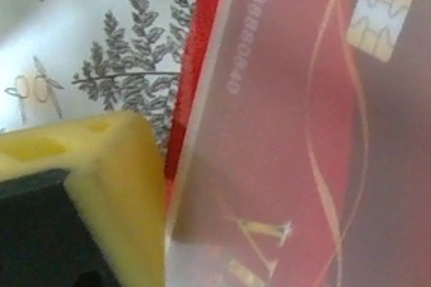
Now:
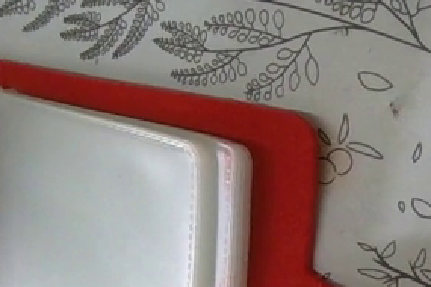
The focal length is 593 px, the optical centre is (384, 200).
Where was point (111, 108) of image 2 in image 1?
out of view
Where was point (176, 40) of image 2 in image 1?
out of view
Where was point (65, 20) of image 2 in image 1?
out of view
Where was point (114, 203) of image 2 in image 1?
out of view
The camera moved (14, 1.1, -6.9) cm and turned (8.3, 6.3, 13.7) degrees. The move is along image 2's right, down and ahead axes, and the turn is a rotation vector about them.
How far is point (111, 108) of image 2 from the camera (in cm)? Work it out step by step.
Same point in image 1: out of view, so can't triangulate
Depth by eye ≈ 12.5 cm
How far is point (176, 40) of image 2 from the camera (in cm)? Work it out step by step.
Same point in image 1: out of view, so can't triangulate
Depth by eye ≈ 11.8 cm
